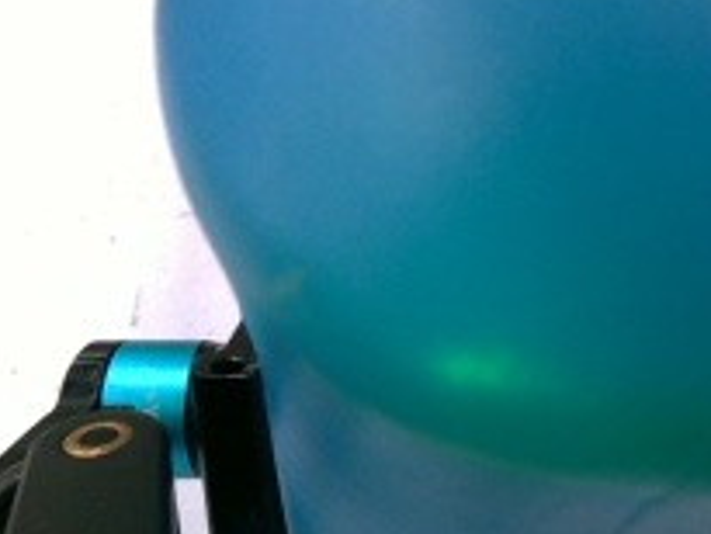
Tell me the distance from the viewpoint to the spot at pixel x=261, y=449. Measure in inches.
About 3.5 inches.
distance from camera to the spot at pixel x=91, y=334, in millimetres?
About 228 millimetres from the camera.
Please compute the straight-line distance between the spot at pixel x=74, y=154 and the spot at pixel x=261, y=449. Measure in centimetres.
Straight line: 21.6 centimetres.
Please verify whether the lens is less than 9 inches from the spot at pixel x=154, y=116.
No
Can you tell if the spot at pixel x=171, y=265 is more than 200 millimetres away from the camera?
Yes
